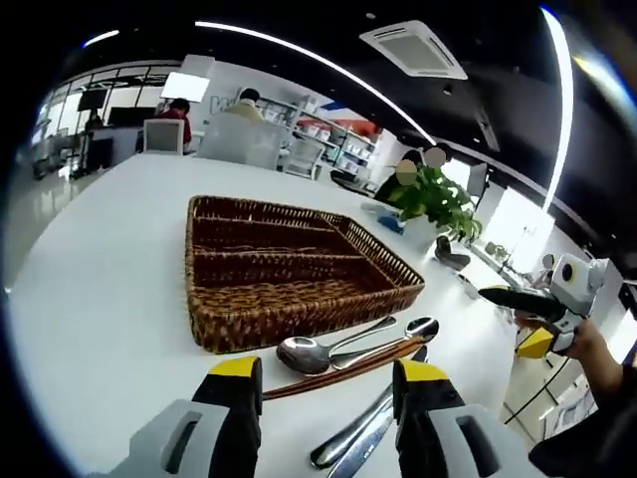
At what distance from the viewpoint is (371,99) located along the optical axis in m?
3.481

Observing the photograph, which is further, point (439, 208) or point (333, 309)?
point (439, 208)

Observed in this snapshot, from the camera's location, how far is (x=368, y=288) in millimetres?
310

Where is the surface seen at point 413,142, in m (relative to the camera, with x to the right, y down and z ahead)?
(2.161, -2.927, 4.556)

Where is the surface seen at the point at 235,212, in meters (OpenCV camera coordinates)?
(-0.156, -0.072, 0.317)

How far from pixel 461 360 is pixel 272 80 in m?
4.669

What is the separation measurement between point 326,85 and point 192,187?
13.994 ft

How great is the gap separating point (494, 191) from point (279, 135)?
455.1 cm

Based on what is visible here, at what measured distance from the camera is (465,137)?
3.113m

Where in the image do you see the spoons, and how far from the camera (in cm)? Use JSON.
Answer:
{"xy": [328, 351], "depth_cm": 19.5}

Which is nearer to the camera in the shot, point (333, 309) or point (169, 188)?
point (333, 309)

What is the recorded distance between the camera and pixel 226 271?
0.201m

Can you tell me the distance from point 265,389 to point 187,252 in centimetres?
13.6

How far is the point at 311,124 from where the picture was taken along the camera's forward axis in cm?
365.8

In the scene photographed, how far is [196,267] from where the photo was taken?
0.581ft

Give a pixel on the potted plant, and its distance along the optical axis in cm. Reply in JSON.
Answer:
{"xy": [438, 199], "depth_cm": 61.0}

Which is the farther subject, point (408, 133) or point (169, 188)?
point (408, 133)

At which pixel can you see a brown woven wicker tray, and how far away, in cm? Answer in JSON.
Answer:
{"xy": [299, 289], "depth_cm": 25.7}

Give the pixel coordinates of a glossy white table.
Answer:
[99,289]

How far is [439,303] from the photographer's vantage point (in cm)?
39.5

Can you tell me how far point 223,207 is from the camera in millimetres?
301
